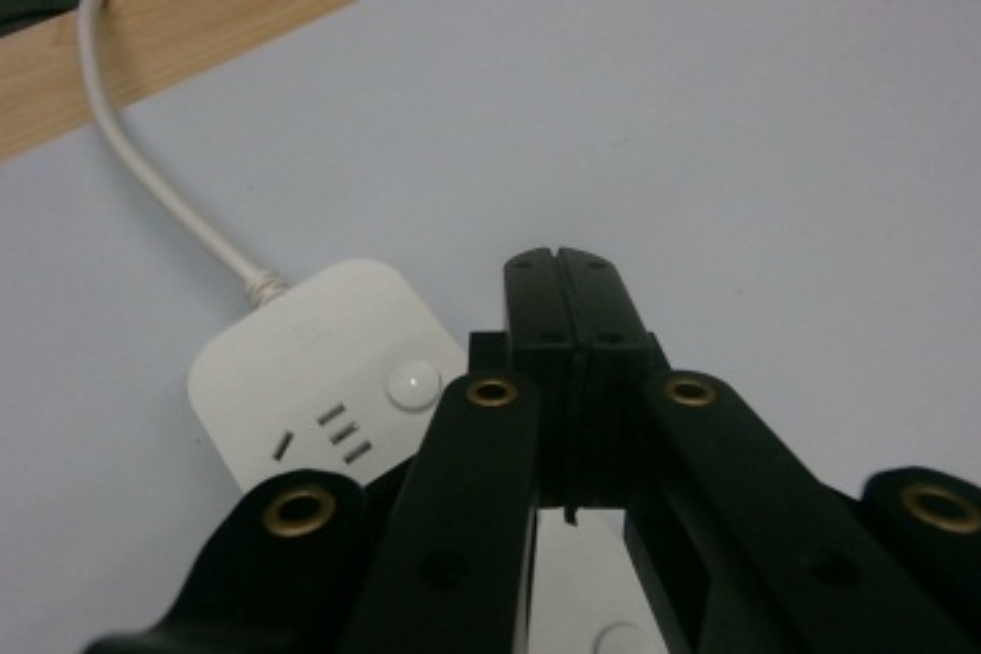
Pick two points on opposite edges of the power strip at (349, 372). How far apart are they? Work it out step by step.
Actual size ≈ 6.6 cm
Edges: (220, 455), (434, 319)
Apparent size = √((434 - 220)² + (455 - 319)²) = 254 px
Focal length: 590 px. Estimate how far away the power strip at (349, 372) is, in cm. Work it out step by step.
Distance from the camera = focal length · actual size / apparent size = 590 · 6.6 / 254 = 15.3 cm
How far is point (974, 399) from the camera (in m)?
0.199
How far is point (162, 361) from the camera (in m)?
0.195
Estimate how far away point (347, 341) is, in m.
0.167
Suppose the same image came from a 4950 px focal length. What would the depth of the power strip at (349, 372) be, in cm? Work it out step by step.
Distance from the camera = focal length · actual size / apparent size = 4950 · 6.6 / 254 = 128.6 cm
